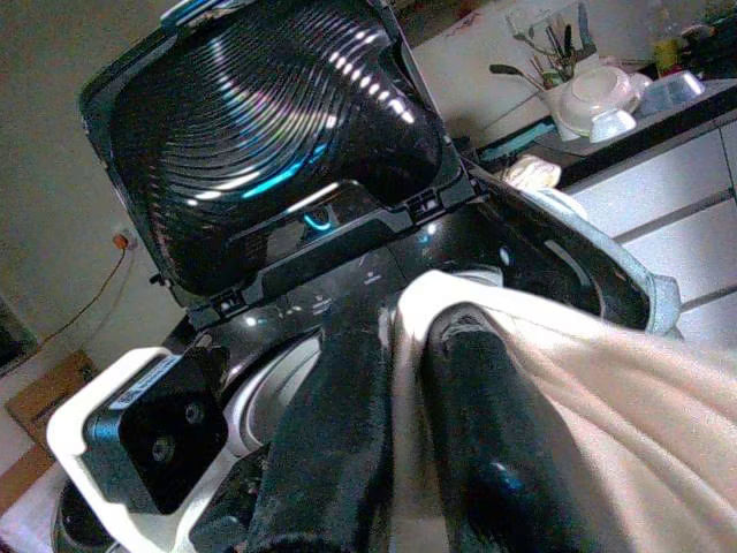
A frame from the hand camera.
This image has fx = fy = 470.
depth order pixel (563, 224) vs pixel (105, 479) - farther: Pixel (563, 224).
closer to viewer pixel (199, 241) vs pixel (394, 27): Pixel (394, 27).
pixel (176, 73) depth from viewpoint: 62.4 centimeters.
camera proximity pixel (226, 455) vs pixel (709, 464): Pixel (709, 464).
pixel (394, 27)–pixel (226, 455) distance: 54.8 centimeters.
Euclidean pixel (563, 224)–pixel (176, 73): 53.4 centimeters.
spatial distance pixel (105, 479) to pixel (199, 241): 56.6 centimeters.
